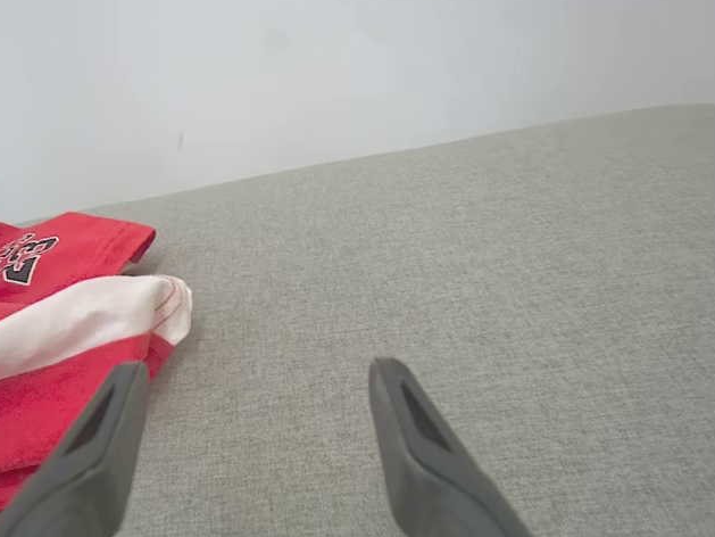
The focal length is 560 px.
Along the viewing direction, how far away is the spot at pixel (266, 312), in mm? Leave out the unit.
259

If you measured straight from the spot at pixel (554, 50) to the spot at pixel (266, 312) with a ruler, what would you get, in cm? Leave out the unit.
48.2

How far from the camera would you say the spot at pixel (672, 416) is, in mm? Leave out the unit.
192

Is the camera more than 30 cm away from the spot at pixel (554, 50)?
yep

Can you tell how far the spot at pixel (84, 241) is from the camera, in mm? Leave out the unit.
280

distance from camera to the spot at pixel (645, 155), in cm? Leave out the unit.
38.0

